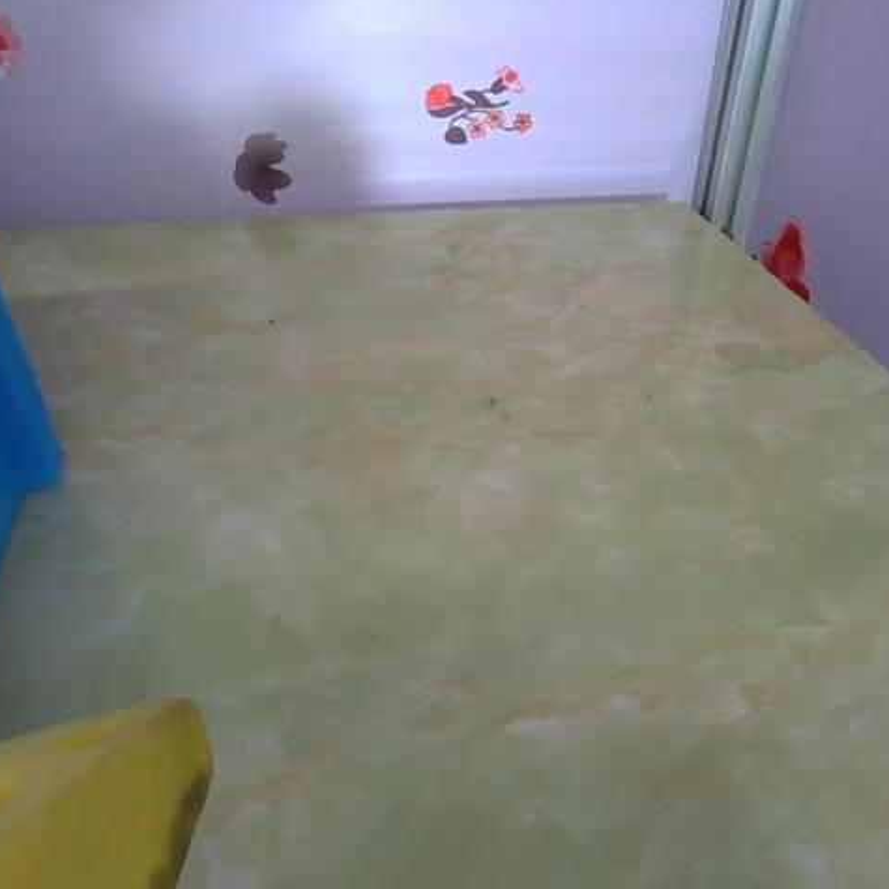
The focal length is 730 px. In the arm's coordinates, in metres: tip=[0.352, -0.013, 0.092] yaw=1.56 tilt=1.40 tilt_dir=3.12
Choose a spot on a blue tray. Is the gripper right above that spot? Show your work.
Blue tray: at (8, 453)
Where the gripper would land: below the picture
Offset right in the picture ≈ -0.165 m
Offset up in the picture ≈ 0.124 m
Picture right, in the arm's axes = (cos(yaw), sin(yaw)) = (cos(1.56), sin(1.56)) = (0.011, 1.000)
Picture up, in the arm's axes = (-sin(yaw), cos(yaw)) = (-1.000, 0.011)
Move = offset right * picture right + offset up * picture up = -0.165 * (0.011, 1.000) + 0.124 * (-1.000, 0.011) = (-0.126, -0.164) m
Goal = tip + move = (0.352, -0.013) + (-0.126, -0.164) = (0.226, -0.177) m
Length of the move = sqrt((-0.126)^2 + (-0.164)^2) = 0.207 m
Lined up (within 0.02 m)? 0.207 >= 0.02, so no
